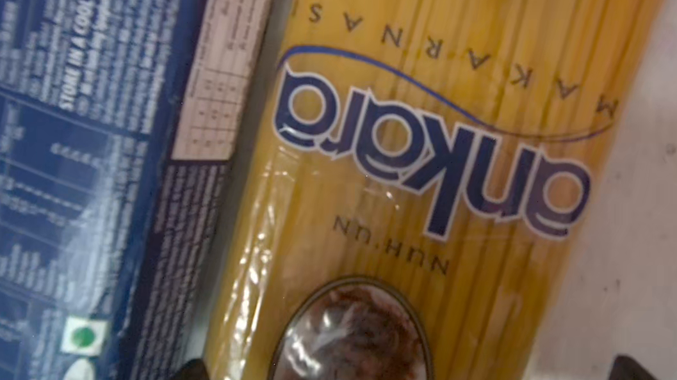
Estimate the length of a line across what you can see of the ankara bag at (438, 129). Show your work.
True size ≈ 7.9 cm
Edge pixels: (271, 87), (602, 170)
Size in the image = √((602 − 271)² + (170 − 87)²) = 341 px
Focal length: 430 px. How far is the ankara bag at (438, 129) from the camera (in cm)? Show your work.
Distance = focal length × true size ÷ size in the image = 430 × 7.9 ÷ 341 = 10.0 cm
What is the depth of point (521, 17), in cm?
9.1
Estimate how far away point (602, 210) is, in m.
0.114
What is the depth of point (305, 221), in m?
0.102
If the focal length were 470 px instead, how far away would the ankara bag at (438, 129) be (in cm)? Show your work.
Distance = focal length × true size ÷ size in the image = 470 × 7.9 ÷ 341 = 10.9 cm
